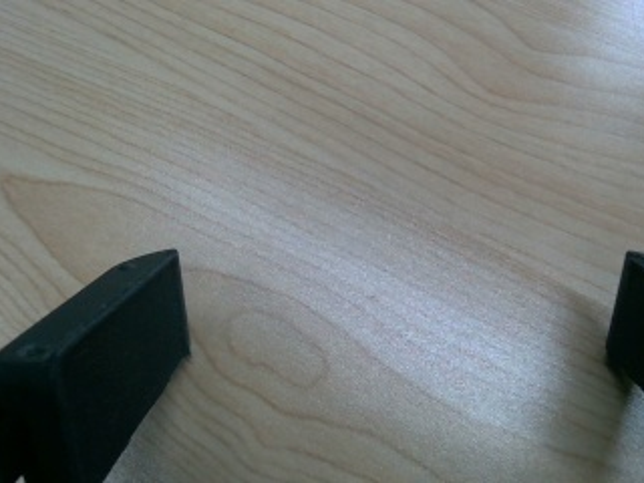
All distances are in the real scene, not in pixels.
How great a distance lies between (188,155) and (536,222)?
10.1 centimetres

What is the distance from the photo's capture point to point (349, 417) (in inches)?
3.75

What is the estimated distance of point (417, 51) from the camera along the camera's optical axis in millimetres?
147

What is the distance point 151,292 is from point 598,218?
11.1 cm

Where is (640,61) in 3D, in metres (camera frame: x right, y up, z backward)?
(0.108, 0.061, -0.138)

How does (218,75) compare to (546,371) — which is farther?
(218,75)

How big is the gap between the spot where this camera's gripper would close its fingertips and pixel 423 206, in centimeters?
2.0

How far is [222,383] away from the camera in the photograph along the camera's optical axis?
101mm

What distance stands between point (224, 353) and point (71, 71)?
11.4cm

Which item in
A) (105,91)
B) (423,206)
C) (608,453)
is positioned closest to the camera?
(608,453)

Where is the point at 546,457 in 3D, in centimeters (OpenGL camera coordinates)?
(4.7, -4.6, -8.8)

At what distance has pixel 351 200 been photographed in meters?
0.121

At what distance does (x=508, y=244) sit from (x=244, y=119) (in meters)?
0.086

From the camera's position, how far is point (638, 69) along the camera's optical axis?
0.137 metres

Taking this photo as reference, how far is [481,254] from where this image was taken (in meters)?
0.111

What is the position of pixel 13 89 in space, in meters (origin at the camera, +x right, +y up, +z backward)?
(-0.100, 0.050, -0.150)

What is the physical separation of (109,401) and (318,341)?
1.86 inches

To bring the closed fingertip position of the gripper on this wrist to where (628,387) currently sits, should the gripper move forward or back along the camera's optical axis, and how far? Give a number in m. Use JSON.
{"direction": "back", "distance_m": 0.018}

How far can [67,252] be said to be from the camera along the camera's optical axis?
0.120m

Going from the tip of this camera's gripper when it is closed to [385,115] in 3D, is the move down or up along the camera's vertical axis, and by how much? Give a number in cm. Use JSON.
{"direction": "up", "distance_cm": 4.5}

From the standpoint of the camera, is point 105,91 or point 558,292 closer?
point 558,292

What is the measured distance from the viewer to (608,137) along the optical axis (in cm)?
12.5

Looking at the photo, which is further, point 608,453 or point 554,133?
point 554,133

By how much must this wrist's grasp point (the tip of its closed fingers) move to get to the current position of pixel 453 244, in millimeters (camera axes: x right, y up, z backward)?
(17, 6, -1)

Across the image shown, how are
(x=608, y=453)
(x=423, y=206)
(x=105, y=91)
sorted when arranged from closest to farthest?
(x=608, y=453) → (x=423, y=206) → (x=105, y=91)

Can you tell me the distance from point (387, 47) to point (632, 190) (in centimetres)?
9.0

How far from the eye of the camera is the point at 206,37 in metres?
0.157
